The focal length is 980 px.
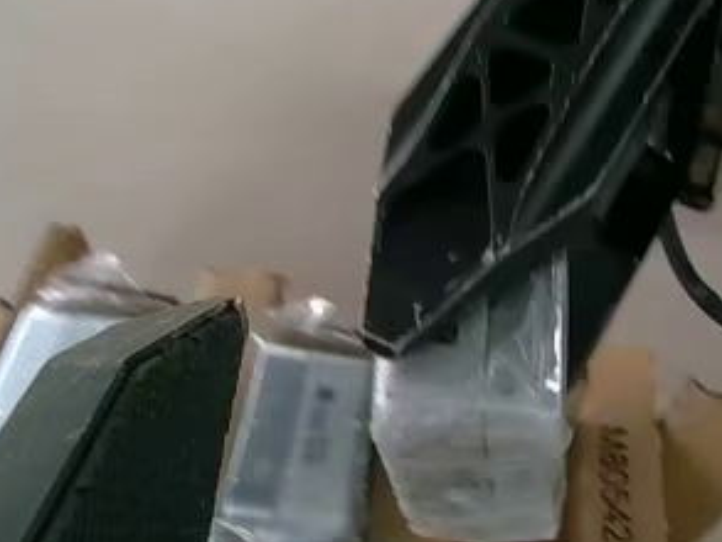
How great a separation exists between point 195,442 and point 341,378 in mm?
102

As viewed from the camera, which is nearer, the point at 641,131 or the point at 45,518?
the point at 45,518

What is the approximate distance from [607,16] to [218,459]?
7.4cm

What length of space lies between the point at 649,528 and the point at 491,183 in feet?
0.33

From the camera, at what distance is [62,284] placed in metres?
0.20

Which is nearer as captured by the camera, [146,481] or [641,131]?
[146,481]

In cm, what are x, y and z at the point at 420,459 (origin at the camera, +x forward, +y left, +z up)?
(12.8, -0.8, -2.5)

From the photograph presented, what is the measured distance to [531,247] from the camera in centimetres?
11.3

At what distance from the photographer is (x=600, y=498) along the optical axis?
0.631ft

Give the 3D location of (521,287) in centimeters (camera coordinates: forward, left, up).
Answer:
(11.9, -2.0, -0.2)

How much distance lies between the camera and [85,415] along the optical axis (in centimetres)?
7.2

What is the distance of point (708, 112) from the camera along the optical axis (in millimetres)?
141

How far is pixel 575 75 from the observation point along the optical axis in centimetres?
11.9

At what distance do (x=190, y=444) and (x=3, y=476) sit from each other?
0.02 meters

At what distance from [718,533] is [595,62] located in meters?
0.15

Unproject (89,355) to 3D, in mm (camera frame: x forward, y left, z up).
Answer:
(82, 22, -7)

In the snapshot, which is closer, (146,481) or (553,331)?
(146,481)

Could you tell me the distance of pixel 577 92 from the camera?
11.7cm

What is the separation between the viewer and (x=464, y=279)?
11.3 centimetres

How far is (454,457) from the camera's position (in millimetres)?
127
